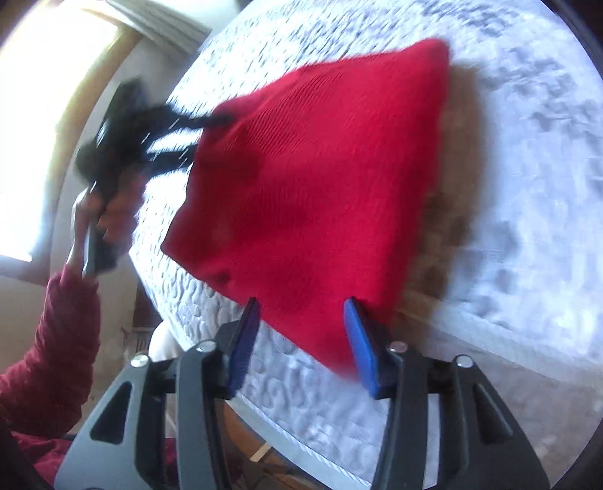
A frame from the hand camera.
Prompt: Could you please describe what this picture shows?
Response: A piece of red fabric lies on a pale, grey-patterned padded surface, with a hand in a dark red sleeve holding a black gripping tool at its edge and another black gripper's open jaws in the foreground.

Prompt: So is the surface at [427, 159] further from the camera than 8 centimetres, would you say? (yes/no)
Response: Yes

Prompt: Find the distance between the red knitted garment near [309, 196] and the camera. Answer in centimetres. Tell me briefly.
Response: I'd estimate 14.9 centimetres.

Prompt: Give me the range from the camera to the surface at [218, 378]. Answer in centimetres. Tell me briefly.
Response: Depth: 6.4 centimetres.

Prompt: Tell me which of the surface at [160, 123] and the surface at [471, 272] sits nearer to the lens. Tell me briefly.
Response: Closer: the surface at [471, 272]

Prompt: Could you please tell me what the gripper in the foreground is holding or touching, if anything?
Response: It doesn't appear to be holding anything, as its jaws are open near the red fabric.

